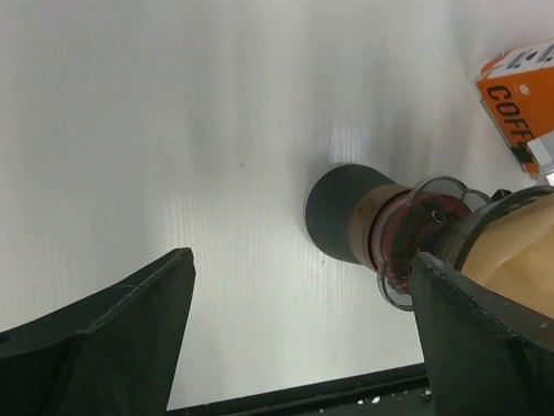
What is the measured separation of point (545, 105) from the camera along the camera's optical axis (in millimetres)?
375

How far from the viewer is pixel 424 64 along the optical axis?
1.329 ft

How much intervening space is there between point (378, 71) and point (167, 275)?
330 millimetres

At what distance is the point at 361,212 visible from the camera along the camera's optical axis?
317 millimetres

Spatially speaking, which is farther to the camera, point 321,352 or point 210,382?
point 321,352

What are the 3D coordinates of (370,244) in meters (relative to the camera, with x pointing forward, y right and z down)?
(0.291, 0.063, 0.025)

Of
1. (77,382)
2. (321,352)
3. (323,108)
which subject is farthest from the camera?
(321,352)

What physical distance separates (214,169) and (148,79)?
3.41 inches

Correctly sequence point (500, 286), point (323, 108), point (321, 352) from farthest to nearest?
point (321, 352)
point (323, 108)
point (500, 286)

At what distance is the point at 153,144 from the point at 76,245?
100 millimetres

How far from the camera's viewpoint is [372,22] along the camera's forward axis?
38.3 centimetres

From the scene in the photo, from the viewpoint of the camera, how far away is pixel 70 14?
0.317 metres

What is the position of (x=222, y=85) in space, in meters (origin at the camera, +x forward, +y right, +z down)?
(0.356, -0.044, -0.100)

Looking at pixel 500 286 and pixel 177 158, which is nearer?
pixel 500 286

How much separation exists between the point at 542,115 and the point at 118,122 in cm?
36.9

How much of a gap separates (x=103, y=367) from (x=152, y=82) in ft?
0.959

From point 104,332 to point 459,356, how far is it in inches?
3.09

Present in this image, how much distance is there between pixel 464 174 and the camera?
440 millimetres

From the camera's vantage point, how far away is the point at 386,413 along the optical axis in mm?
462

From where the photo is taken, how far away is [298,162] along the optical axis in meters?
0.386

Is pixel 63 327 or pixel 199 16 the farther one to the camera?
pixel 199 16

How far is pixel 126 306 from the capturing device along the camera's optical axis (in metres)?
0.096

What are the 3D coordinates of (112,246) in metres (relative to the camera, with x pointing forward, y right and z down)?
(0.353, -0.131, 0.031)
